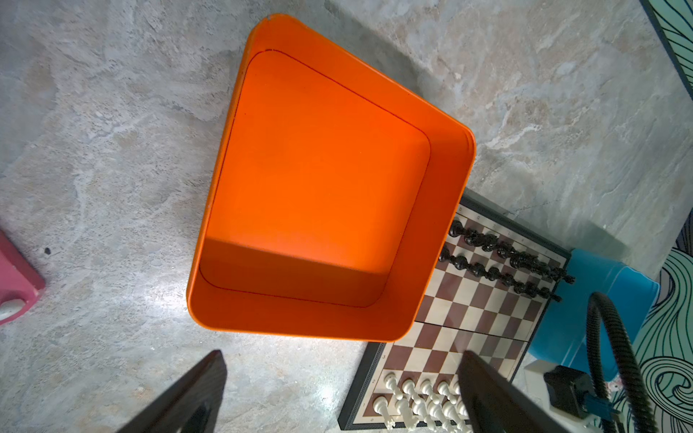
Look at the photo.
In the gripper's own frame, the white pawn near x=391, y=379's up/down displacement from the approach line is 19.3 cm down.
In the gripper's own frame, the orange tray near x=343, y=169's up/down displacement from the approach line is 2.9 cm up.
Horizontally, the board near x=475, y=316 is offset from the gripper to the right.
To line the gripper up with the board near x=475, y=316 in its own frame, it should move 17.8 cm right and 15.9 cm down.
